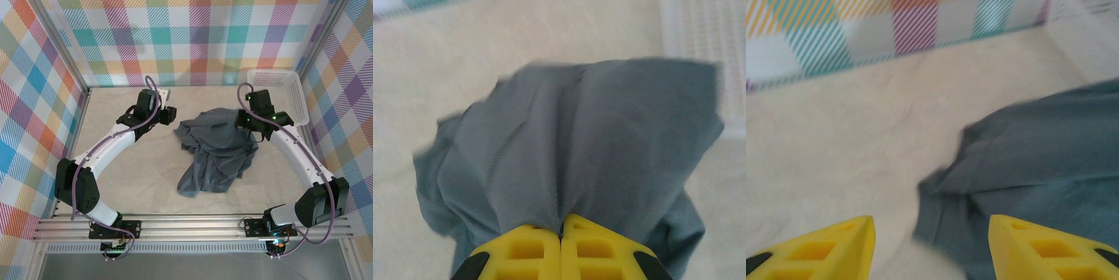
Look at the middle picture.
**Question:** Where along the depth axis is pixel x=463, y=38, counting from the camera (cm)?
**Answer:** It's about 41.8 cm away.

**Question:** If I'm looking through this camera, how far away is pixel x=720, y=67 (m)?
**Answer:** I'd say 0.293 m.

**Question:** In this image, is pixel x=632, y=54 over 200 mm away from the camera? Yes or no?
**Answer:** Yes.

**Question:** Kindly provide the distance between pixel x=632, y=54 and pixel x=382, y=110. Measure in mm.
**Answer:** 451 mm or so.

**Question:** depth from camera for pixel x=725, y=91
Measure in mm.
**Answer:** Roughly 285 mm.

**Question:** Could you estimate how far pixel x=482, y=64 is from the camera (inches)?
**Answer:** Roughly 15.5 in.

